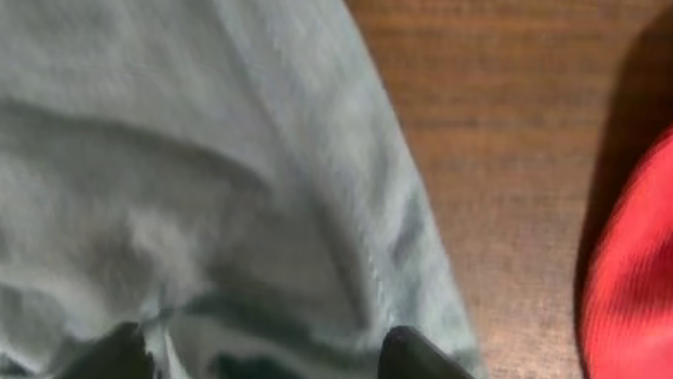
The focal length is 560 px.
Of the spot at x=98, y=378 and the spot at x=124, y=60, the one farther from the camera is the spot at x=124, y=60.
Relative to the camera, the spot at x=565, y=343 sits at a depth of 12 centimetres.
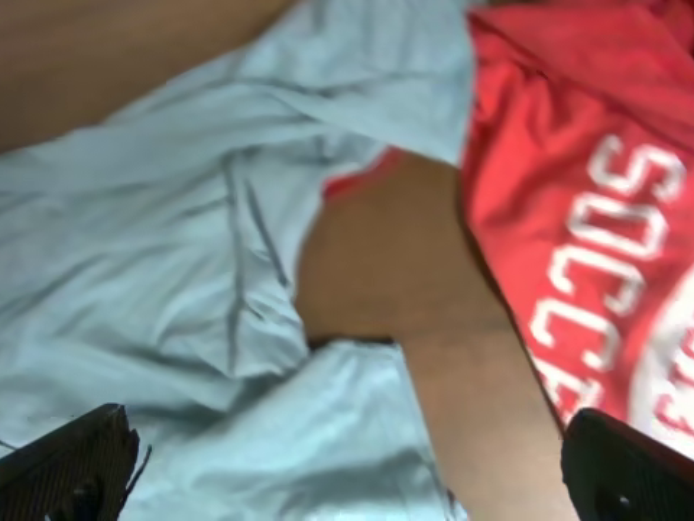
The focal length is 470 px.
Relative to the camera, the spot at x=213, y=365 sits at a depth of 32 centimetres.
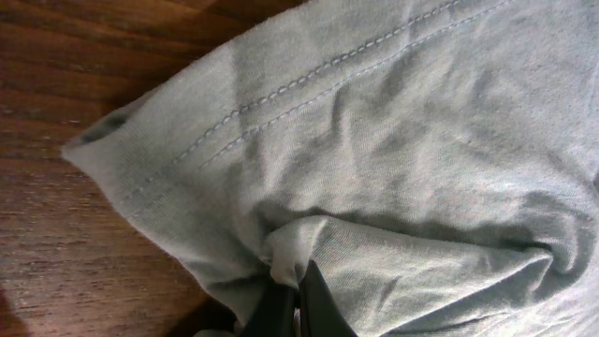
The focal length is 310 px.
Relative to the camera, the spot at x=454, y=277 sits at a depth of 13 centimetres.
